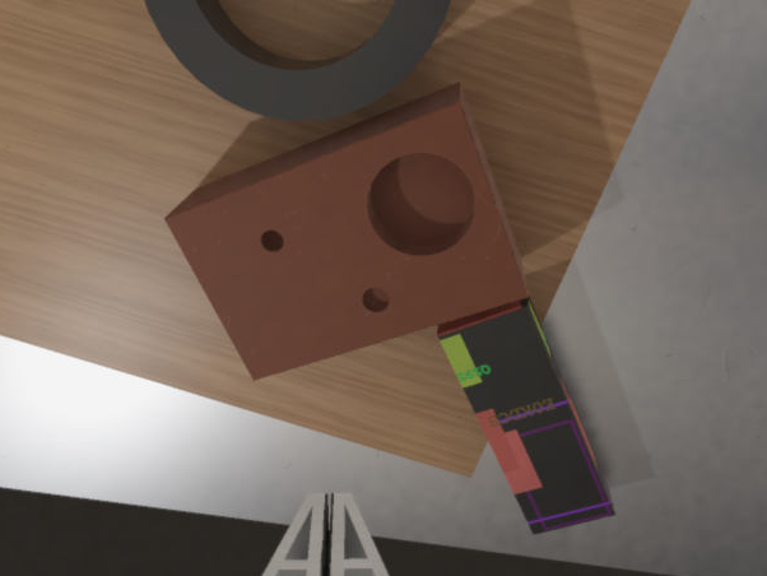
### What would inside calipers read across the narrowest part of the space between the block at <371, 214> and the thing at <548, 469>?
1.2cm.

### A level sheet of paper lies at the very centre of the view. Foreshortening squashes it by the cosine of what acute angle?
26 deg.

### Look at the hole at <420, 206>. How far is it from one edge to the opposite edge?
3.9cm.

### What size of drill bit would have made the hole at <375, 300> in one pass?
1.1cm.

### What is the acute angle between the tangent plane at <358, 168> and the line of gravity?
90 deg.

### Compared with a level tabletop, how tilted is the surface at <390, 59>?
0 deg.

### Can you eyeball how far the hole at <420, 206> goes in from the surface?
1.2cm.

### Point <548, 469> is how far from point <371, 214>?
14.9cm.

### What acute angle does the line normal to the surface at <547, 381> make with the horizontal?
90 deg.

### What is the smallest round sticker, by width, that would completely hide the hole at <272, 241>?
0.9cm.

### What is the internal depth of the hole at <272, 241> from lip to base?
0.6cm.

